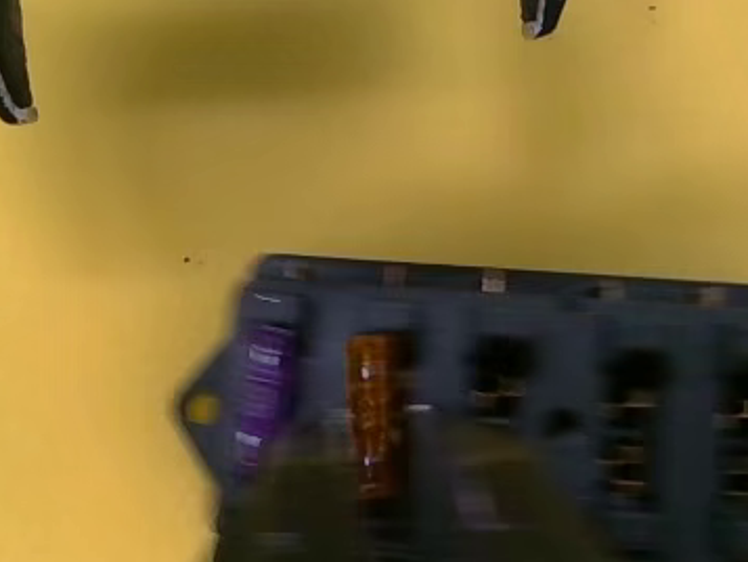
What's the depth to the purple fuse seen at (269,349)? 11.0 cm
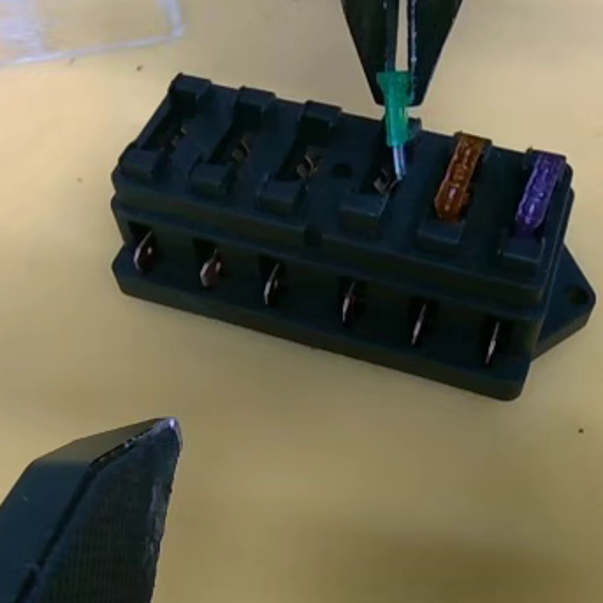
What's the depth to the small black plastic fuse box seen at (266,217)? 13.4 cm
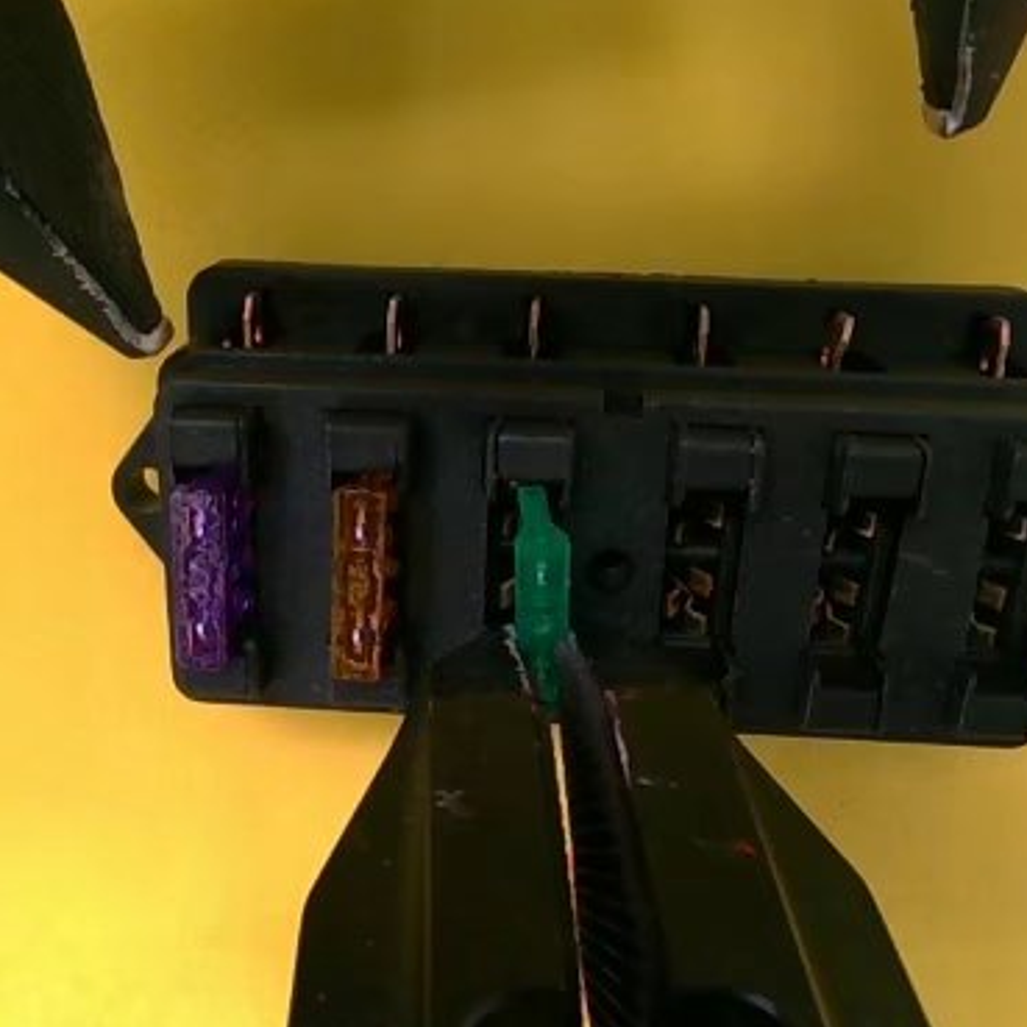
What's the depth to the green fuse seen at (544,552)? 10.2 cm
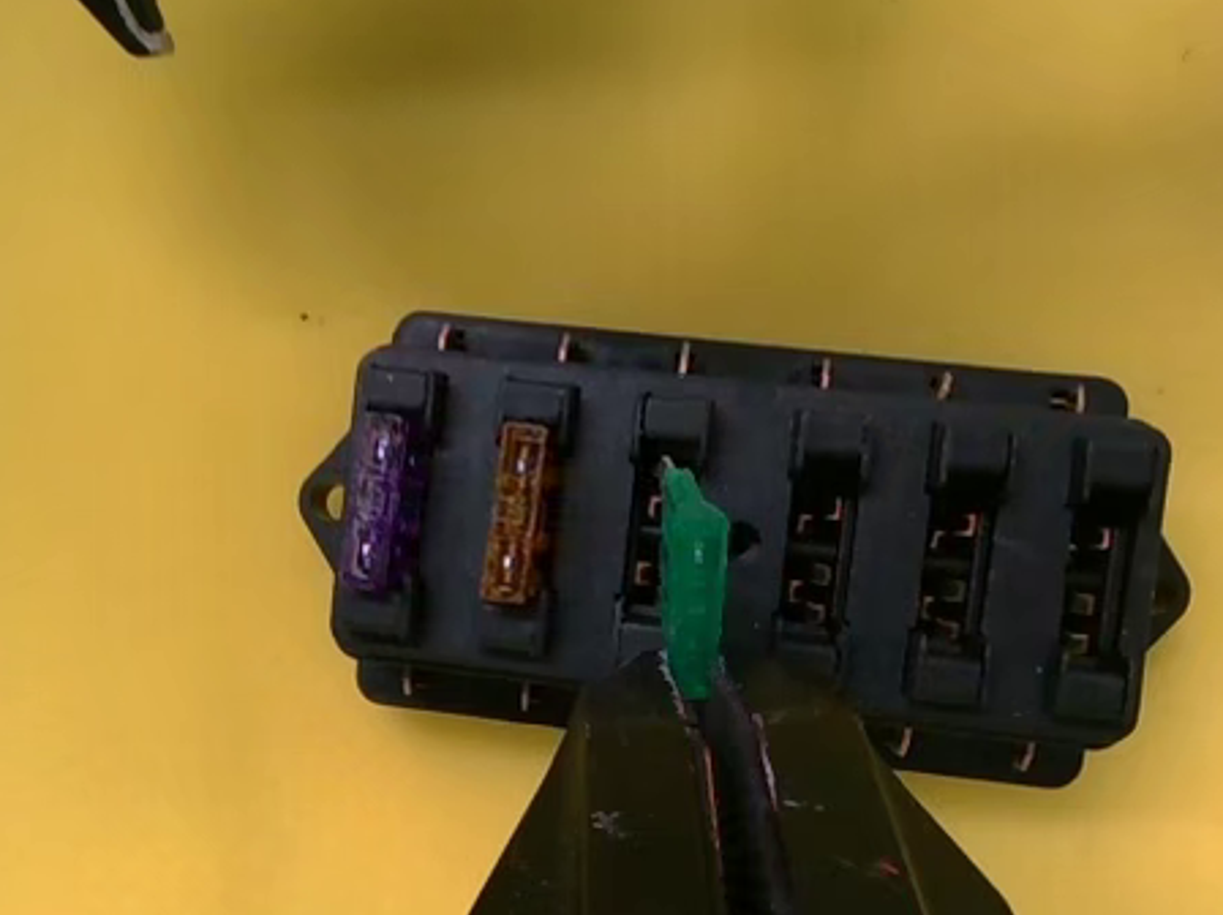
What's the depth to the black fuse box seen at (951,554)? 11.5 cm
